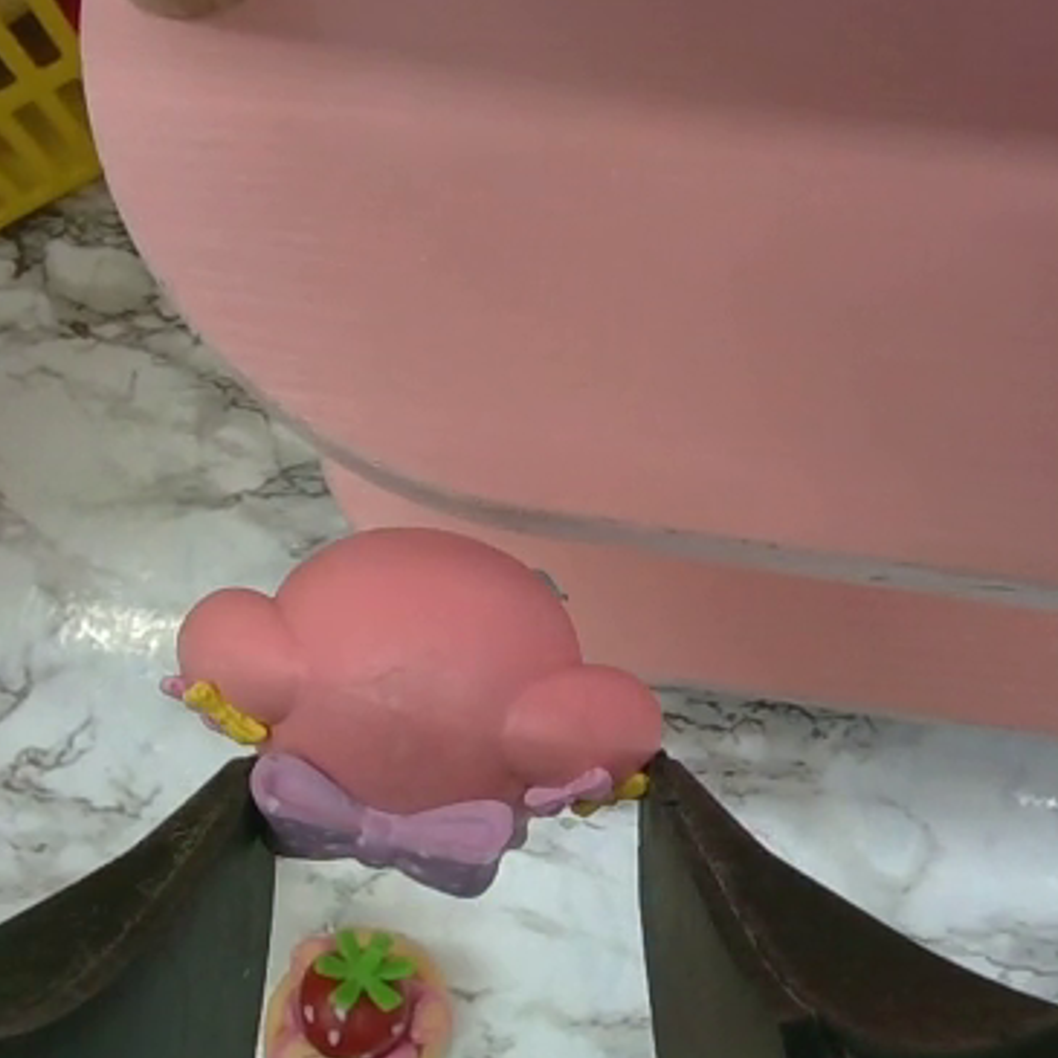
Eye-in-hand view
### Zoomed in at the bottom of this image and scrolling up, which of the purple bow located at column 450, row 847 or the pink strawberry-capped toy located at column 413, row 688 comes into view first?
the purple bow

### If you index the photo as a matrix with rows counted from the top, does the purple bow sit in an earlier row than the pink strawberry-capped toy?
no

